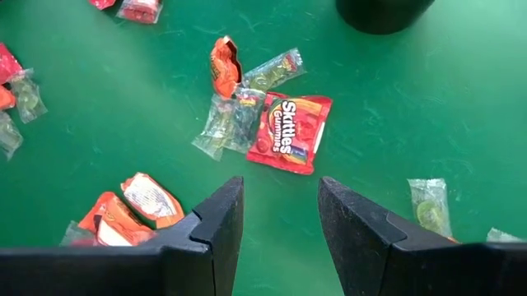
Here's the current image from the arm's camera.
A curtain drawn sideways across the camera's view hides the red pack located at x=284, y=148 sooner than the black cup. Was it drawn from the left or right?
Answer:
Left
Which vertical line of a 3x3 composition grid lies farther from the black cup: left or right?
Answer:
Left
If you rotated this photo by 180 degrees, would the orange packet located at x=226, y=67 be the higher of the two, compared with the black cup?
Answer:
Yes
